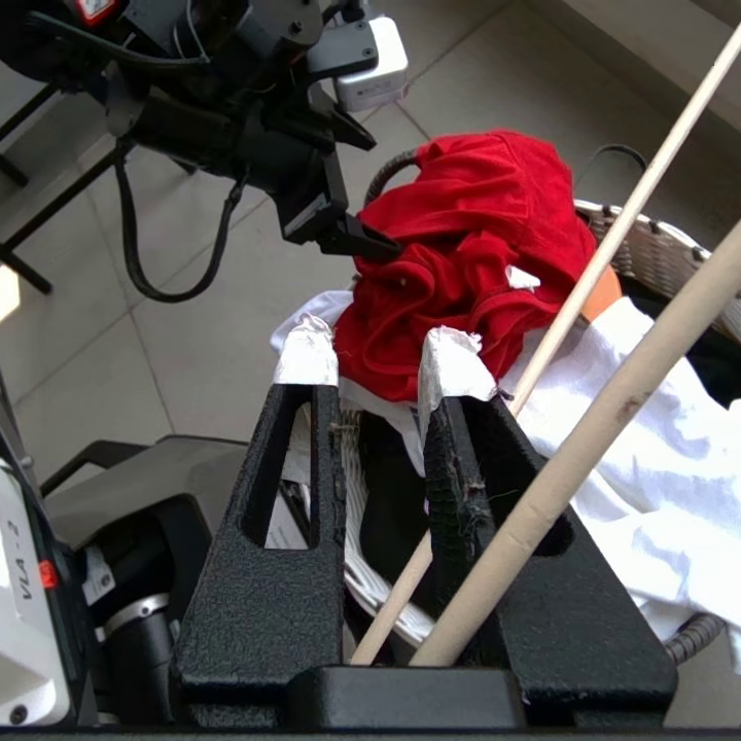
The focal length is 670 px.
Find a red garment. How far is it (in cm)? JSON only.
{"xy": [481, 217], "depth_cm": 46.6}
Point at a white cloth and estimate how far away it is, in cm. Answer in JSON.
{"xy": [718, 510], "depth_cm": 38.0}
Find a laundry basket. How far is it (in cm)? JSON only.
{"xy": [660, 258], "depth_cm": 49.9}
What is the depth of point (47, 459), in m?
1.243
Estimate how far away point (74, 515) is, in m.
0.785
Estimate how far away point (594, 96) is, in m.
0.931
